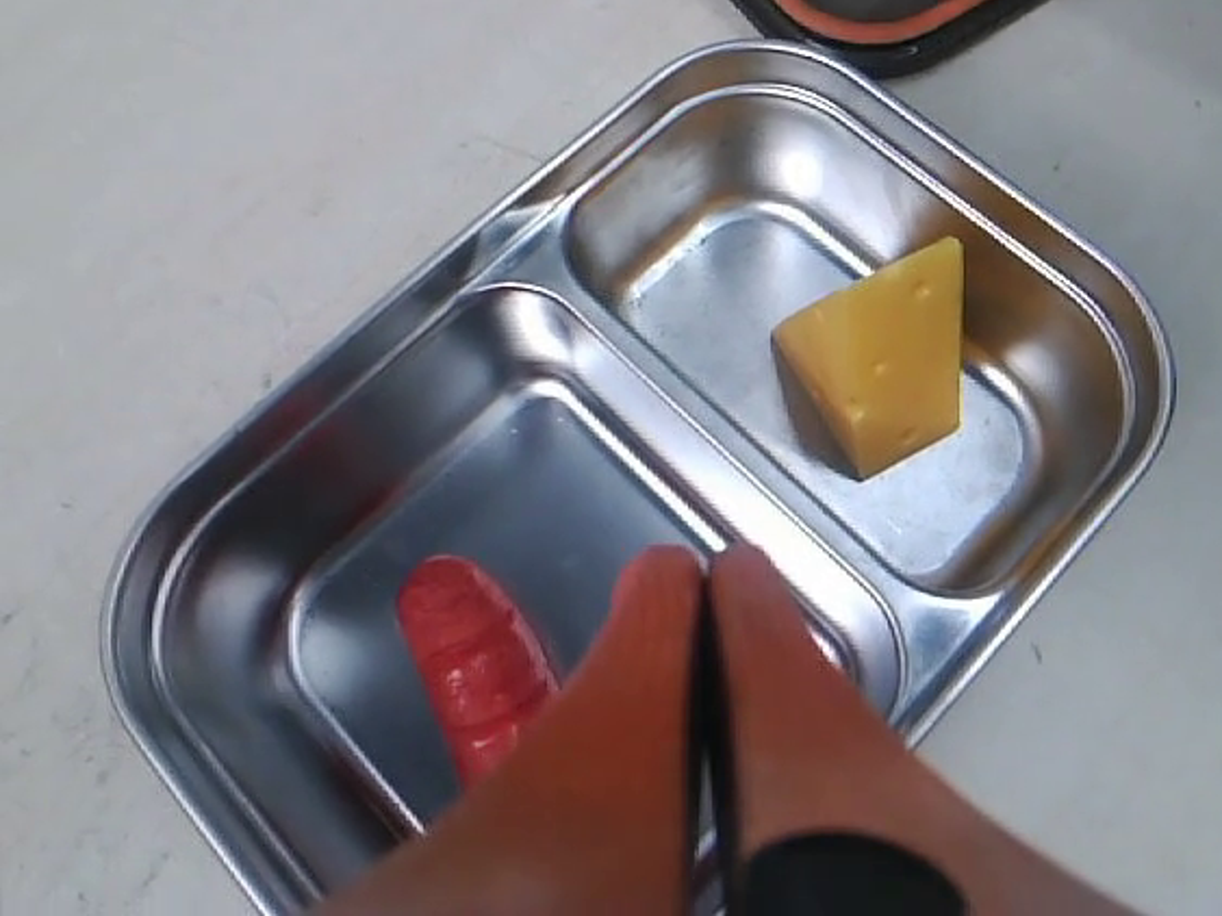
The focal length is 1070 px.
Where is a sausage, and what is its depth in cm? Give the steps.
Location: (480, 656)
Endpoints: (424, 682), (537, 638)
Size in the image = √((537 − 424)² + (682 − 638)²) = 121 px
True size ≈ 2.8 cm
Depth = focal length × true size ÷ size in the image = 1070 × 2.8 ÷ 121 = 24.8 cm
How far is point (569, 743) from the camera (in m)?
0.078
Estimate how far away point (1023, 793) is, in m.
0.260
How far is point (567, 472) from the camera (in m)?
0.294
